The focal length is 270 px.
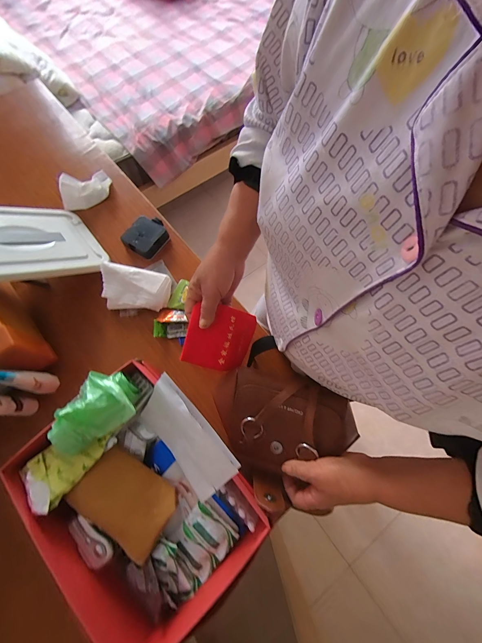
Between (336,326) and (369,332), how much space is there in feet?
0.128

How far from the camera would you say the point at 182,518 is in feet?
1.219

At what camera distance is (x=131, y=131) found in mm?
1117

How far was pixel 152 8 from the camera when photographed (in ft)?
4.631

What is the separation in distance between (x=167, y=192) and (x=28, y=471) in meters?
1.210

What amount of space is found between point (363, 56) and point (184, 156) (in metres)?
1.200

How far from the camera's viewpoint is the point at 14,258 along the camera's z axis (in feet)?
1.495

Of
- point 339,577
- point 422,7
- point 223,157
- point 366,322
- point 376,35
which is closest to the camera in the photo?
point 422,7

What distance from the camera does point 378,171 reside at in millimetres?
161

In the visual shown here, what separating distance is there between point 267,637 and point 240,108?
2095 millimetres

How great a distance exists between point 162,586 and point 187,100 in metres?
1.519

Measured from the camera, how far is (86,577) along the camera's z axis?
0.333 m

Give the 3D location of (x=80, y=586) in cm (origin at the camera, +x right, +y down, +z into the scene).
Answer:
(-18.9, 31.2, 32.3)

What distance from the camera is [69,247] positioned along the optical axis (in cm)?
52.4

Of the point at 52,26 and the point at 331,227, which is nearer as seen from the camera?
the point at 331,227

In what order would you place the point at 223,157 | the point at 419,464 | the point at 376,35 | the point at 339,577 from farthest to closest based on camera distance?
the point at 223,157 → the point at 339,577 → the point at 419,464 → the point at 376,35

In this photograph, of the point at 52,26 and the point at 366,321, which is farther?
the point at 52,26

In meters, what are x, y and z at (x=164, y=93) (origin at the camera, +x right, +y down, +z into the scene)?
(-0.329, -0.974, 1.172)

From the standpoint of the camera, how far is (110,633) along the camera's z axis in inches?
11.89

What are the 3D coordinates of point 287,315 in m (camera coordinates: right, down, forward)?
(0.053, -0.007, 0.315)

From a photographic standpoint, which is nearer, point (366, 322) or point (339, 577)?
point (366, 322)

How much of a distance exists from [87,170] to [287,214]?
66.6cm

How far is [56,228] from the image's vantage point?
0.541m
